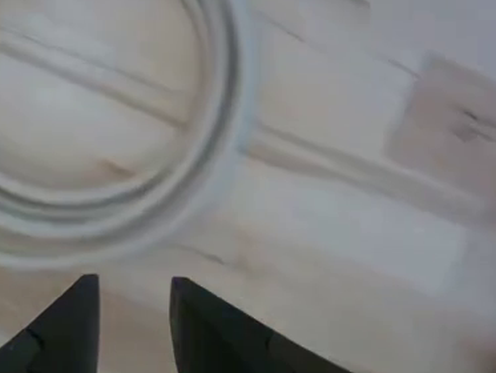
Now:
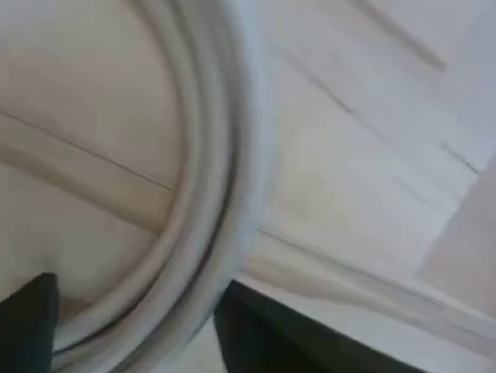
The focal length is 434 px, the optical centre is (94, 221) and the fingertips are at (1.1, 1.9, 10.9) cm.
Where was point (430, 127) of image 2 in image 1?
[368, 46]
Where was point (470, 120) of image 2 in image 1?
[399, 40]
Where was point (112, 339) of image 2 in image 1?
[143, 196]
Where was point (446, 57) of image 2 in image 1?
[370, 1]
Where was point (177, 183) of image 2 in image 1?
[196, 97]
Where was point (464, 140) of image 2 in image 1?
[399, 54]
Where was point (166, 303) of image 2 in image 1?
[183, 171]
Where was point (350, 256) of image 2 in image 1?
[324, 141]
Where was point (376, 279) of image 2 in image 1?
[350, 158]
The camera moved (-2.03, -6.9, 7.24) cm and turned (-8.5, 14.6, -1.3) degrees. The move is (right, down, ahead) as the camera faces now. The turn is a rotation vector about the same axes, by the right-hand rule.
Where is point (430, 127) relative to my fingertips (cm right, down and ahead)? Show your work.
Same point in image 1: (368, 46)
Lens distortion: small
With the camera's turn undone = (368, 46) rotated by (8.5, -14.6, 1.3) degrees = (249, -3)
Disparity in x = 249 − 430 = -181 px
Pixels from centre = 249 − 94 = 155 px
Depth = (focal length × move right − pixels from centre × move ahead) / disparity = (434 × (-2.03) − 155 × 7.24) / (-181) = (-881.02 − 1122.2) / (-181) = -2003.22 / (-181) = 11.1 cm
Right of the camera = (x − centre x) × depth / focal length = (430 − 94) × 11.1 / 434 = 8.6 cm
Down from the camera = (y − centre y) × depth / focal length = (127 − 221) × 11.1 / 434 = -2.4 cm
Offset = (right, down, depth) − fingertips = (8.6, -2.4, 11.1) − (1.1, 1.9, 10.9) = (7.5, -4.3, 0.2) cm
If I closed now, would that point be between the fingertips? no
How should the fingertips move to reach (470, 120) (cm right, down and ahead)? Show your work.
Same point in image 1: (399, 40)
Lens distortion: small
With the camera's turn undone = (399, 40) rotated by (8.5, -14.6, 1.3) degrees = (275, -5)
Disparity in x = 275 − 470 = -195 px
Pixels from centre = 275 − 94 = 181 px
Depth = (focal length × move right − pixels from centre × move ahead) / disparity = (434 × (-2.03) − 181 × 7.24) / (-195) = (-881.02 − 1310.44) / (-195) = -2191.46 / (-195) = 11.2 cm
Right of the camera = (x − centre x) × depth / focal length = (470 − 94) × 11.2 / 434 = 9.7 cm
Down from the camera = (y − centre y) × depth / focal length = (120 − 221) × 11.2 / 434 = -2.6 cm
Offset = (right, down, depth) − fingertips = (9.7, -2.6, 11.2) − (1.1, 1.9, 10.9) = (8.6, -4.5, 0.3) cm
If I closed now, would that point be between the fingertips? no
